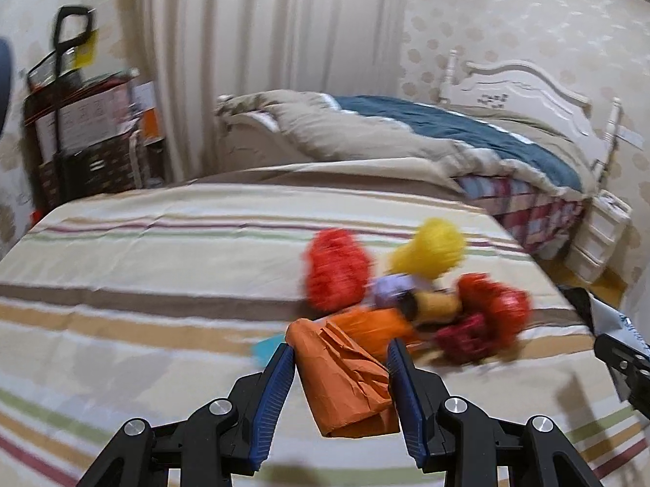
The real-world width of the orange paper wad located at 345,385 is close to 3.0 centimeters.
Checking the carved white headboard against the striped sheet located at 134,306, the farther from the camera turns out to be the carved white headboard.
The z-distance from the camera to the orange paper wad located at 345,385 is 10.0 centimeters.
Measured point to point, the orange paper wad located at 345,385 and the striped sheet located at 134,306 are 21.5 centimeters apart.
